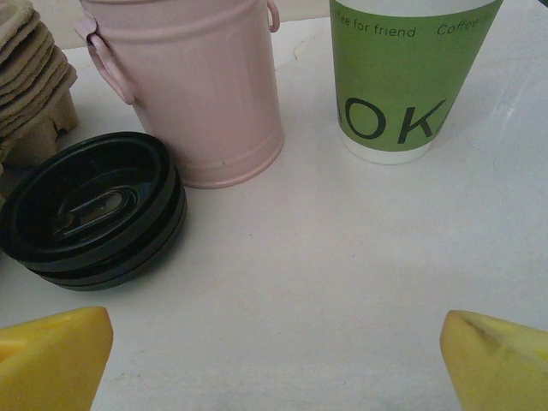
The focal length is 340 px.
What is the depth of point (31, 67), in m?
0.211
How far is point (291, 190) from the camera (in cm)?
21.0
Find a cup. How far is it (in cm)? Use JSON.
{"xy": [404, 53], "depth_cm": 15.2}
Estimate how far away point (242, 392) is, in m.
0.142
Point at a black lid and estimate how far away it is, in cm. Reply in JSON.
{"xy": [98, 210], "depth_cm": 18.6}
